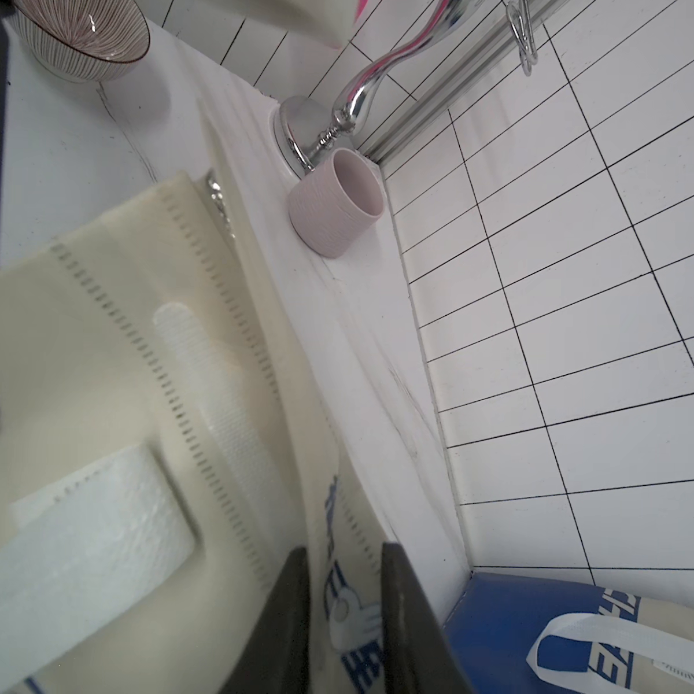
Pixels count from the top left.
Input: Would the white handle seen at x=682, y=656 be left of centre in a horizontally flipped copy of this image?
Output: yes
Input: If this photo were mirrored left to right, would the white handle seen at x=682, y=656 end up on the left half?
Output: yes
